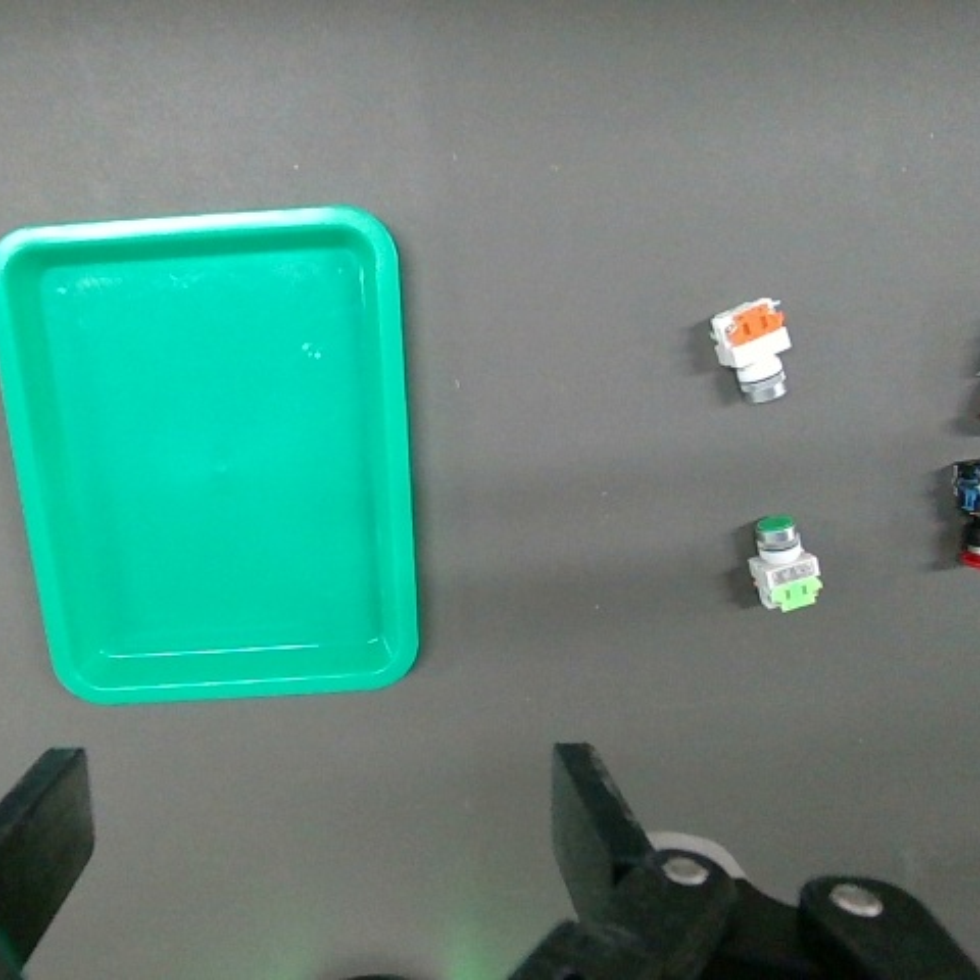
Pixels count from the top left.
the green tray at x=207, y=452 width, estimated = 26 cm
